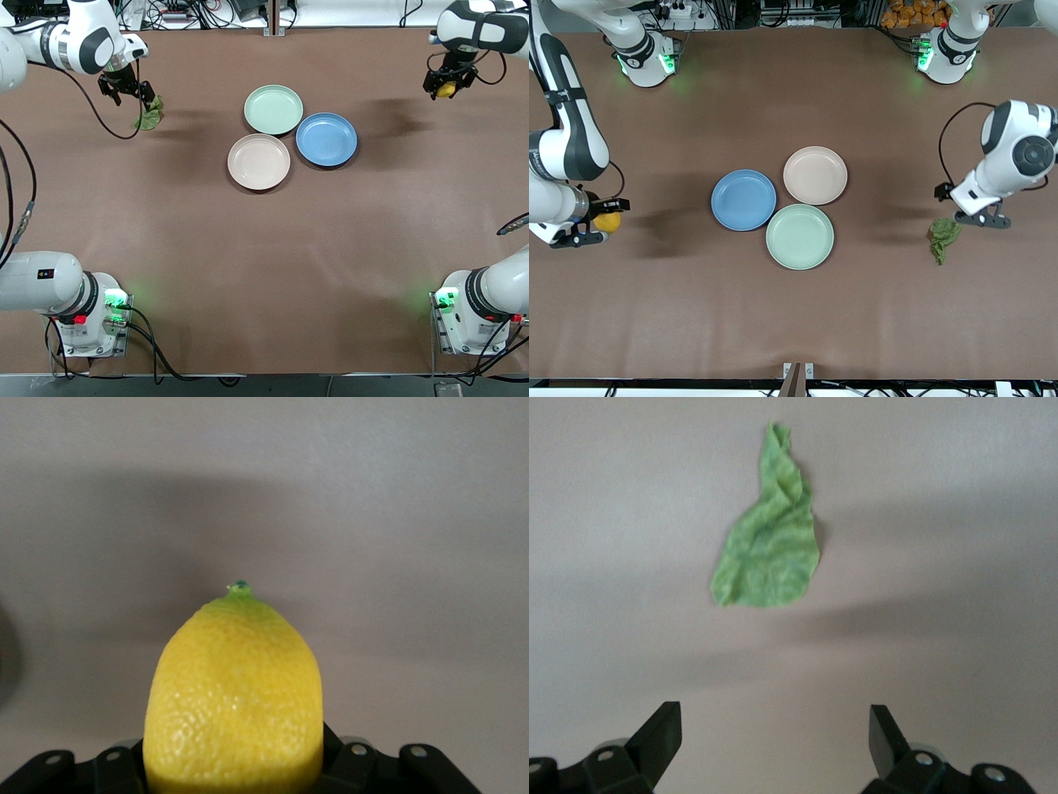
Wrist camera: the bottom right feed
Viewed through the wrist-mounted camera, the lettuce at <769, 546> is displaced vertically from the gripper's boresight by 3.8 in up.
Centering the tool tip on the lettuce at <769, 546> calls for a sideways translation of 0.5 in to the left.
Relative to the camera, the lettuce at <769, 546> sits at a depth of 10.4 in.
